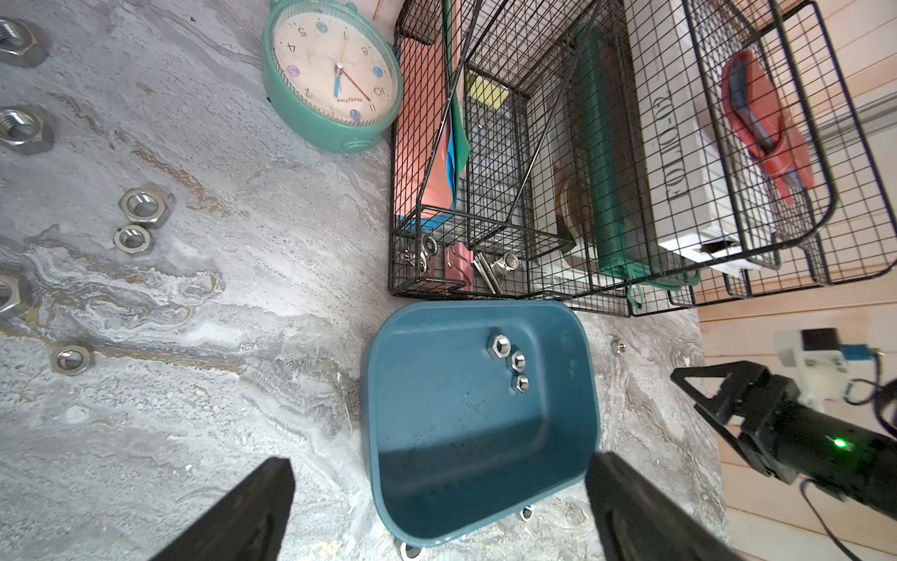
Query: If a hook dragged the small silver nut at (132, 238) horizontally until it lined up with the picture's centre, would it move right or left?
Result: right
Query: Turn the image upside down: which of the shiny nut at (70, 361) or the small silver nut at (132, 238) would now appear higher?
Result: the shiny nut
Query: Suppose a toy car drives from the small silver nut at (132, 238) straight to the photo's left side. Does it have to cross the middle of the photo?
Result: no
